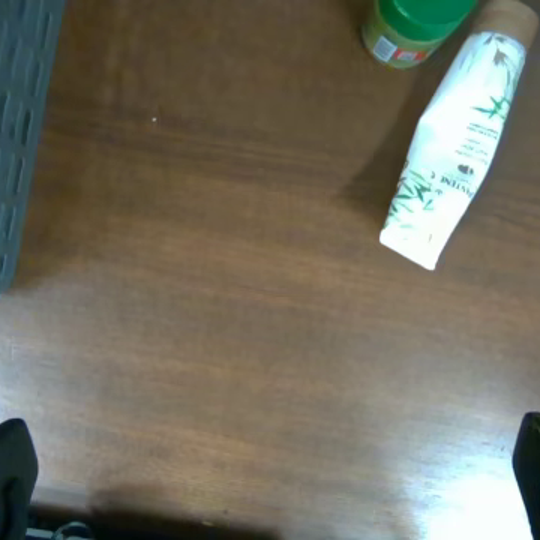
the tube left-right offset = Right by 15 cm
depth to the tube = 39 cm
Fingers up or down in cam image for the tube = Up
